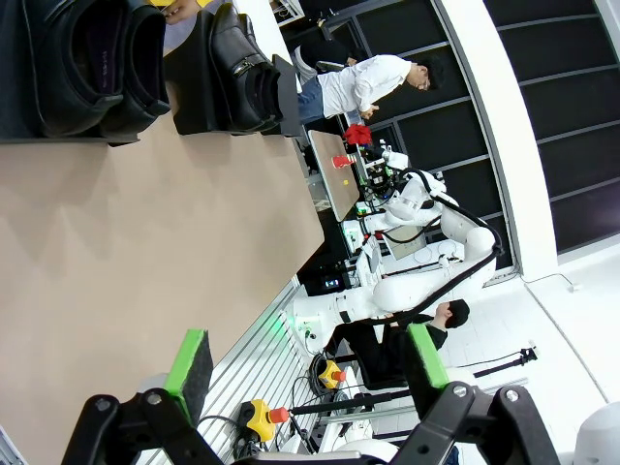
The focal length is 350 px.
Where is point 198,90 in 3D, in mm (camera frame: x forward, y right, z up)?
(571, -199, 264)

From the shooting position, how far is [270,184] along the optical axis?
37.46 inches

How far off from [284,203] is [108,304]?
0.694 m

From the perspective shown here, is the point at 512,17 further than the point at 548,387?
Yes

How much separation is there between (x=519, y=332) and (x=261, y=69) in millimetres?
3419

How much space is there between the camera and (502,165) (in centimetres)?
369.8

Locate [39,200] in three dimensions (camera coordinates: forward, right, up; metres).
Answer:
(0.303, -0.295, 0.041)

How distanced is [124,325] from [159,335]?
0.062m

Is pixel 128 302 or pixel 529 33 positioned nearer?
pixel 128 302

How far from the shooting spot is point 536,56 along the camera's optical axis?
317.7 cm

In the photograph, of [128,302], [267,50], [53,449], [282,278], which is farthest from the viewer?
[267,50]

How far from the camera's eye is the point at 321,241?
125.3 centimetres

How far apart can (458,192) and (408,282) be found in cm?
361.6

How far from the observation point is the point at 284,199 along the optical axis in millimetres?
1029

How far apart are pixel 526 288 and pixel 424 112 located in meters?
2.488

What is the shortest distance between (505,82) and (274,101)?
3.927 metres

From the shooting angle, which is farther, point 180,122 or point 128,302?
point 180,122

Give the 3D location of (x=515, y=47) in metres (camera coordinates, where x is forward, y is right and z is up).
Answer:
(3.242, 2.456, 2.260)

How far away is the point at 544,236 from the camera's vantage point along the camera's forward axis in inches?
144.96

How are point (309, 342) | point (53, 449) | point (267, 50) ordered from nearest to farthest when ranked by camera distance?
point (53, 449), point (309, 342), point (267, 50)

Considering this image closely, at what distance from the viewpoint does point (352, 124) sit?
4.199 meters

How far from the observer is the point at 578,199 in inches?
136.61

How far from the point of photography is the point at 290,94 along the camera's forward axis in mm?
1061
